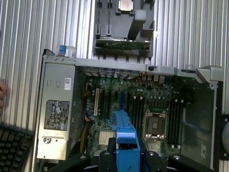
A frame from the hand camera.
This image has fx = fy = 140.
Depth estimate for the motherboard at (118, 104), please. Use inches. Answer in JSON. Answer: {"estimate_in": 18.1}
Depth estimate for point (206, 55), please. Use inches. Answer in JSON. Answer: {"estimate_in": 19.6}
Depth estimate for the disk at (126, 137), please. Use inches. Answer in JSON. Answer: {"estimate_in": 5.0}
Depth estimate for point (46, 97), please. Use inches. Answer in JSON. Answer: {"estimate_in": 12.0}
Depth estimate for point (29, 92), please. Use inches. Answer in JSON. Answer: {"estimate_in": 18.6}
